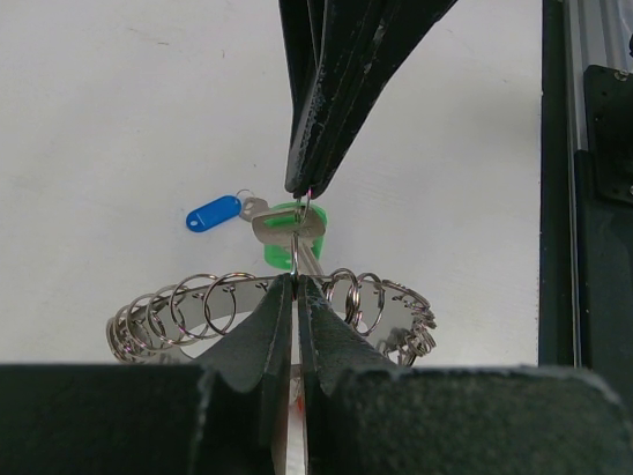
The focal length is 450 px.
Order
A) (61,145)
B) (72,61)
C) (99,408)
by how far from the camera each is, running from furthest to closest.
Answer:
(72,61)
(61,145)
(99,408)

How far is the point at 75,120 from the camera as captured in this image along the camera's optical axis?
41.9 cm

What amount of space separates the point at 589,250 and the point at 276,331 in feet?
1.269

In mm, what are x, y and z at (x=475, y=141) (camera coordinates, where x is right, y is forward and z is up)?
(157, 454, 95)

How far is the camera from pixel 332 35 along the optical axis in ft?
0.374

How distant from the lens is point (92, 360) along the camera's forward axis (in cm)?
30.7

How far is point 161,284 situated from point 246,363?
11.18 inches

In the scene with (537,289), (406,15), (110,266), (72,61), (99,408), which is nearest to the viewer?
(99,408)

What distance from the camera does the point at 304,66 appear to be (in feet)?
0.481

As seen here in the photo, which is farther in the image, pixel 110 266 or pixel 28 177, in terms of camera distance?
pixel 28 177

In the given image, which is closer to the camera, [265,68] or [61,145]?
[61,145]

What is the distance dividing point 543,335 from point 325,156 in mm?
298

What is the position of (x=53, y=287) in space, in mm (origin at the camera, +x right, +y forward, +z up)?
(-198, 332, -37)

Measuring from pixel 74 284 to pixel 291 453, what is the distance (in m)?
0.293

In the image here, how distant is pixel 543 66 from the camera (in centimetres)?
53.4

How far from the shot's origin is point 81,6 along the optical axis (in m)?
0.509

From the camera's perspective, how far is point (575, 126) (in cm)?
47.8

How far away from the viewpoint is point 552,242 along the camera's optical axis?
1.322 ft

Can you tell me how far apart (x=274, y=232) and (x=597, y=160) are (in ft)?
1.355

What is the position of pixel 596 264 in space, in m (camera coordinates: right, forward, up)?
(0.237, 0.389, -0.022)

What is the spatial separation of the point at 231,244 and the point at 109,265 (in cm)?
9.6

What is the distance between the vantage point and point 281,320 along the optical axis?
10.3 centimetres
